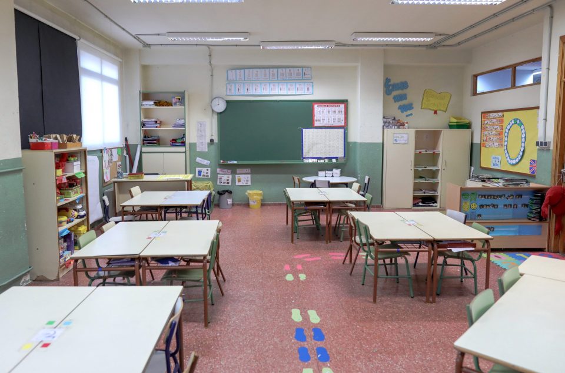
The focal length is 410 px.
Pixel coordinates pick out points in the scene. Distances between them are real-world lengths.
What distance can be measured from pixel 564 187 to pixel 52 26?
725cm

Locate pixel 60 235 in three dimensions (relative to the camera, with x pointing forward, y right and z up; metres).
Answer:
(4.77, -2.57, -0.57)

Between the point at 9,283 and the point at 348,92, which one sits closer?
the point at 9,283

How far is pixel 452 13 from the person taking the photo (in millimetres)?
6062

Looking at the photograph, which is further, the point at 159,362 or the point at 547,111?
the point at 547,111

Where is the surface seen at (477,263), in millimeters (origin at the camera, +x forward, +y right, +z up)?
(5215, 2473, -977)

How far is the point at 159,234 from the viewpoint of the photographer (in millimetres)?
3986

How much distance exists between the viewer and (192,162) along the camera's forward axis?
29.8ft

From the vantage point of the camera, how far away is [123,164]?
8328mm

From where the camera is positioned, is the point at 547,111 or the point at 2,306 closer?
the point at 2,306

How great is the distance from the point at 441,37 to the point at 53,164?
6741 millimetres

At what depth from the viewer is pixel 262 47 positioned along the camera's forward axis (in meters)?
7.98

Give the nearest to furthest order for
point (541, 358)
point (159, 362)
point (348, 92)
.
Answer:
point (541, 358)
point (159, 362)
point (348, 92)

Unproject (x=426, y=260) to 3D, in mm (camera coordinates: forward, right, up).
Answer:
(5359, 1874, -966)

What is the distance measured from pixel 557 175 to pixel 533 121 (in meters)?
1.33

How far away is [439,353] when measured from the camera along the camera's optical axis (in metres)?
3.10

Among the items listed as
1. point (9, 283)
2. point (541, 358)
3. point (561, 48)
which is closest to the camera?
point (541, 358)

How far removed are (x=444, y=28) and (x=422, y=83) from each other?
219 centimetres

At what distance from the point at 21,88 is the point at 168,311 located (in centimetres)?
402

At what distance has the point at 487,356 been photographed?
1.82 m

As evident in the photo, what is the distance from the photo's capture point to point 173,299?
2.43m

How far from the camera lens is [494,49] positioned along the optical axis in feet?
25.9

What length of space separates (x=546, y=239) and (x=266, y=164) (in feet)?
17.8
